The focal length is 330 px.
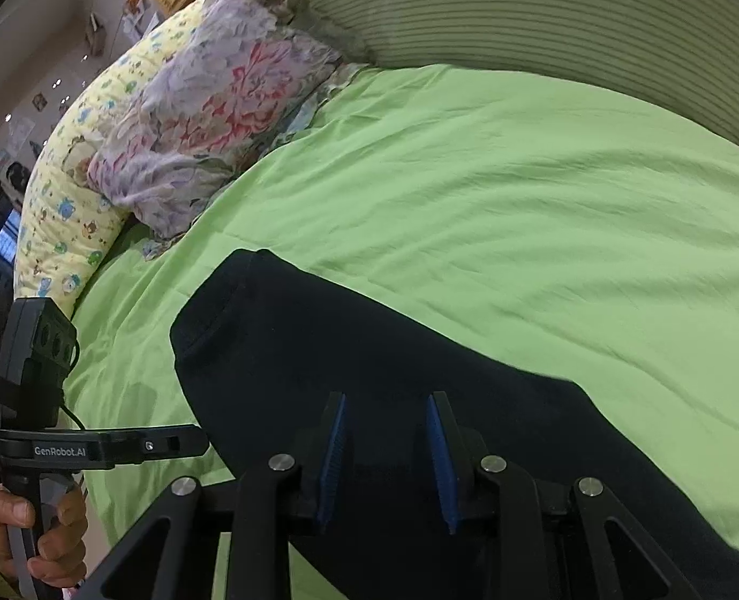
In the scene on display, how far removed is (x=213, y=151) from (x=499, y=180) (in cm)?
34.6

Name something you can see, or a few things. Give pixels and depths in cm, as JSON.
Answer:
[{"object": "bed", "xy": [549, 204], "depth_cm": 19.0}, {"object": "pillows", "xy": [186, 124], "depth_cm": 33.6}, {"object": "pants", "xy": [389, 348], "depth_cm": 17.1}]

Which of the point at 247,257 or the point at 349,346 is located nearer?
the point at 349,346

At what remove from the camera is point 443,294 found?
199 mm

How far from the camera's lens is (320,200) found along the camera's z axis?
0.936 ft

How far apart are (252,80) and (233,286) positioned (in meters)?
0.304

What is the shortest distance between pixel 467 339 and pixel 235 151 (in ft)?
1.224

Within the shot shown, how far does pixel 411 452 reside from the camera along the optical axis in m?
0.138

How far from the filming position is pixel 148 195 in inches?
13.52

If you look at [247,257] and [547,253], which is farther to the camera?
[247,257]

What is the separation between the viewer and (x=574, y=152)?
190mm

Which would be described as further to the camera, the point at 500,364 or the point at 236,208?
the point at 236,208

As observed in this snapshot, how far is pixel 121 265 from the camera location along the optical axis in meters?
0.364

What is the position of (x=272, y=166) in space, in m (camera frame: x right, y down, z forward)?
(-0.109, -0.150, 0.337)

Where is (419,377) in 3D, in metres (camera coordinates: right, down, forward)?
(0.025, 0.038, 0.159)

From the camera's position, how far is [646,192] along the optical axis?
155 millimetres

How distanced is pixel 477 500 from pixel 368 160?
288 millimetres

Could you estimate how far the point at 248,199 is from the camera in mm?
321
